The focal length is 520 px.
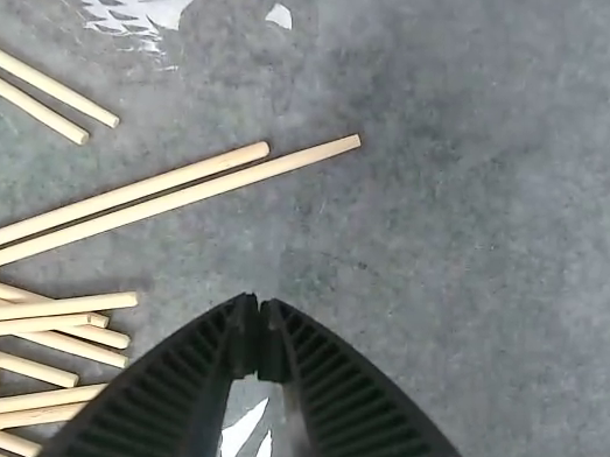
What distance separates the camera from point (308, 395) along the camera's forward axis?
97 mm

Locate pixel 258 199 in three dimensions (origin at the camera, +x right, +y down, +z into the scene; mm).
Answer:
(-18, -11, 203)

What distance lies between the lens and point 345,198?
0.663ft

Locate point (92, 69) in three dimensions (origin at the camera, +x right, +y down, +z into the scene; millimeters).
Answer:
(-82, -61, 202)

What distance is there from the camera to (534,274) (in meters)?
0.20

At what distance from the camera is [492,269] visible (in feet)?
0.66

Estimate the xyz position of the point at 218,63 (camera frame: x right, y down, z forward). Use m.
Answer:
(-0.033, -0.063, 0.201)

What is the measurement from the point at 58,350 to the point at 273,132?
0.12 metres

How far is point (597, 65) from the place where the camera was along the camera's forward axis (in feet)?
0.65

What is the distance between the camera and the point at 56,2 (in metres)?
0.20

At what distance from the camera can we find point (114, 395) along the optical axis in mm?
94

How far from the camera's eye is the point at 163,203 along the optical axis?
200 mm

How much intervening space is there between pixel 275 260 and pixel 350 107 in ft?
0.21

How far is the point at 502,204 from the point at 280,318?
0.12 m

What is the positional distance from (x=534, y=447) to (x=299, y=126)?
0.15m

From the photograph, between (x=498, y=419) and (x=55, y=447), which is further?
(x=498, y=419)

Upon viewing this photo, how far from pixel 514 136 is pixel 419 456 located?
148mm

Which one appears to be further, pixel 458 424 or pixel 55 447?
pixel 458 424

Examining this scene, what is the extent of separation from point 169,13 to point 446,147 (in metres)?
0.12

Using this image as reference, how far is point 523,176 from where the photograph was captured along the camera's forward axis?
20.0 centimetres

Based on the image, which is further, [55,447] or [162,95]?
[162,95]
